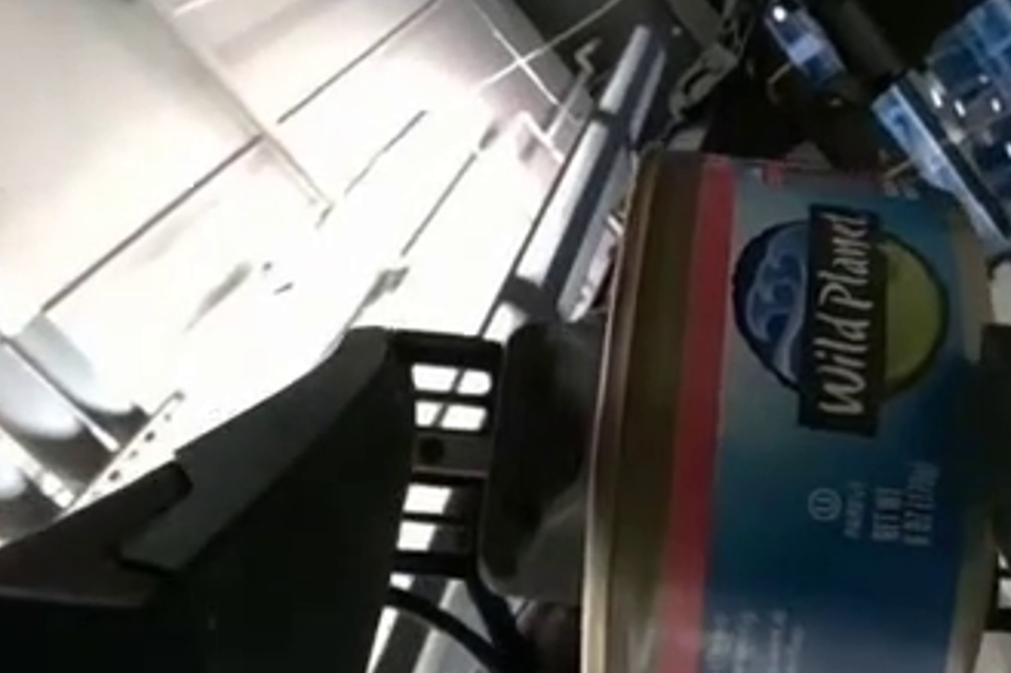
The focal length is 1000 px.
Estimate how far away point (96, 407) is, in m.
2.041
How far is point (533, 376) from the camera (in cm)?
21.8
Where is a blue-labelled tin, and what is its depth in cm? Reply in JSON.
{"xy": [788, 523], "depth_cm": 9.7}
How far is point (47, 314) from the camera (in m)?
2.118
